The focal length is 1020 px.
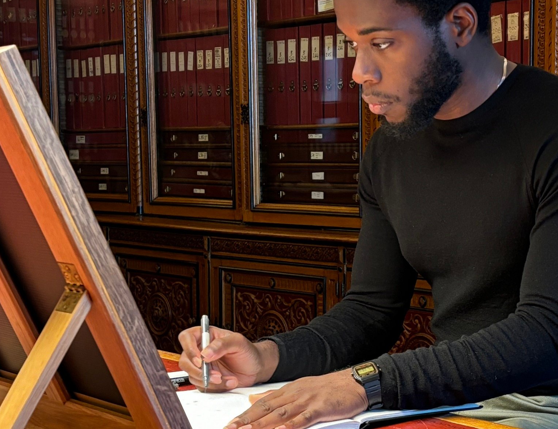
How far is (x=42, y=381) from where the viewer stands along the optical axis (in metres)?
0.78

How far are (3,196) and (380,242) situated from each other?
0.93 m

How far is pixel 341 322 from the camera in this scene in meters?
1.58

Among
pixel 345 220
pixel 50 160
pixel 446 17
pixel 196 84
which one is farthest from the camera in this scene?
pixel 196 84

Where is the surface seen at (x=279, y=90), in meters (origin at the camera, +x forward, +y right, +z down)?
(3.72, 0.00, -0.45)

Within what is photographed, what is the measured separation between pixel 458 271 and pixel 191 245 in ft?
8.09

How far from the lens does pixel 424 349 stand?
1274 millimetres

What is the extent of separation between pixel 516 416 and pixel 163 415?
2.18ft

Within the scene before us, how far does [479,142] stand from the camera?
1.51 m

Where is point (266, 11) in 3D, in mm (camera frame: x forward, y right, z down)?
(3704, -45, -741)

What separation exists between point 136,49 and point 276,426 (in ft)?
10.7

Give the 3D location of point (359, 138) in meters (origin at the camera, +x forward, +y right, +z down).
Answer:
(3.43, 0.27, -0.26)

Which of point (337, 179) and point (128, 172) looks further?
point (128, 172)

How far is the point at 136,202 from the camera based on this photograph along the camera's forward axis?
4253 mm

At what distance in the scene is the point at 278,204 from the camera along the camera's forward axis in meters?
3.67

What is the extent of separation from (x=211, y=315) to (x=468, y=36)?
99.7 inches

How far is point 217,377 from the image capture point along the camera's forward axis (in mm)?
1295

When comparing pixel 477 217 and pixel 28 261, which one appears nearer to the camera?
pixel 28 261

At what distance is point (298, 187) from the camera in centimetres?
367

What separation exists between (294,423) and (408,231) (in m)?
0.55

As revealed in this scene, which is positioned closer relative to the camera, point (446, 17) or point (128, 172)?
point (446, 17)

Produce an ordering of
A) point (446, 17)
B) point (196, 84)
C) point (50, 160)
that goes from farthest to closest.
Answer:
point (196, 84), point (446, 17), point (50, 160)

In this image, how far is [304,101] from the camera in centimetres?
366
